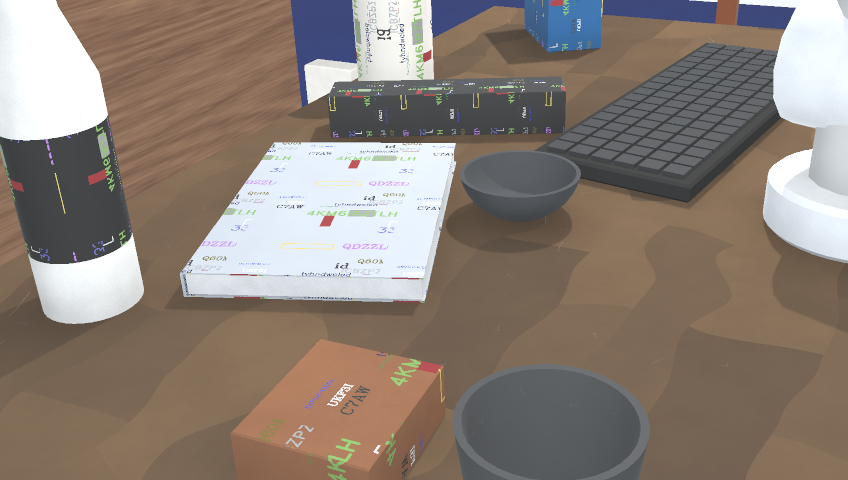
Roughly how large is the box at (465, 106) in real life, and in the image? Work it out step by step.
Physical size ≈ 20.1 cm
Endpoints: (328, 110), (565, 104)
Apparent size = sqrt((565 - 328)^2 + (110 - 104)^2) = 237 px
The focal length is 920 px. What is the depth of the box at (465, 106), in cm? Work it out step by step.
Depth = focal length * physical size / apparent size = 920 * 20.1 / 237 = 78.0 cm
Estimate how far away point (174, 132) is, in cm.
122.0
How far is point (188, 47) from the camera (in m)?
1.213
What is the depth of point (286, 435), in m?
0.397
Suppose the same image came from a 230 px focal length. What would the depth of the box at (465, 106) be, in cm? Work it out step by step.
Depth = focal length * physical size / apparent size = 230 * 20.1 / 237 = 19.5 cm
